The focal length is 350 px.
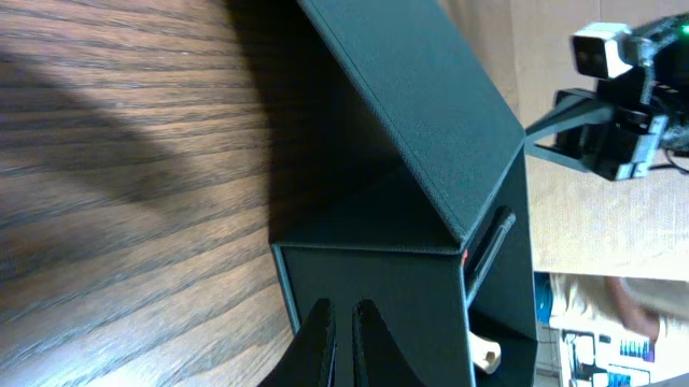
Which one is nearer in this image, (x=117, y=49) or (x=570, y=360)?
(x=117, y=49)

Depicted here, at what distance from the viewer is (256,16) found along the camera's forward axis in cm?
15.2

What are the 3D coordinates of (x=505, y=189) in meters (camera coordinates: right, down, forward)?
(0.127, -0.004, 0.280)

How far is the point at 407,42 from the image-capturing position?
0.162 meters

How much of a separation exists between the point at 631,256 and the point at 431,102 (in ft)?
3.406

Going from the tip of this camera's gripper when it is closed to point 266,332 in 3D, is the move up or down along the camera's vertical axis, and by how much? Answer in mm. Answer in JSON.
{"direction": "down", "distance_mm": 26}

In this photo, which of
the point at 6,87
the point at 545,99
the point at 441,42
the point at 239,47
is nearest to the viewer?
the point at 6,87

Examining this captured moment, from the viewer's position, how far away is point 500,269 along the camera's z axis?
0.303 metres

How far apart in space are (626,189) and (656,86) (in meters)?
0.654

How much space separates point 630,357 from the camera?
83.89 inches

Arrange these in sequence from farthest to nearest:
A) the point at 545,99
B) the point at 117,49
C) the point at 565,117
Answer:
the point at 545,99 > the point at 565,117 > the point at 117,49

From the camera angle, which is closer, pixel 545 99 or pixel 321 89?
pixel 321 89

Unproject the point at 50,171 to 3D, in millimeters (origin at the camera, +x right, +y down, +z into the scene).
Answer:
(-77, -6, 90)

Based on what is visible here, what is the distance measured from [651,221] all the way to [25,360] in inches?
44.17

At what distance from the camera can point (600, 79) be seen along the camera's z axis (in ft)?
1.026

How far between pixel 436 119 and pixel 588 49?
26.3 centimetres

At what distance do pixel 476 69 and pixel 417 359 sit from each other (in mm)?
203

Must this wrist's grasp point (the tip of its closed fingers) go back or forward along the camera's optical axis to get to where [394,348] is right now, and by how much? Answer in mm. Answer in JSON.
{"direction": "back", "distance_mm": 29}

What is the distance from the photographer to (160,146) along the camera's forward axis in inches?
4.51

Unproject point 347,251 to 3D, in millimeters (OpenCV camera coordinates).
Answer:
(0, 22, 133)

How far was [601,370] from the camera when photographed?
2.166 metres

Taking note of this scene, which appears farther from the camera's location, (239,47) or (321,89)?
(321,89)

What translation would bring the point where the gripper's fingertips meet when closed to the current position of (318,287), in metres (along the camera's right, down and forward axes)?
(-0.011, 0.006, 0.053)

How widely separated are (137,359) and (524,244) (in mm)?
276

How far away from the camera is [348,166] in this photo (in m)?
0.207

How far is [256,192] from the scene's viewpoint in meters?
0.148

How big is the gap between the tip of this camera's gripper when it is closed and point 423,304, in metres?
0.039
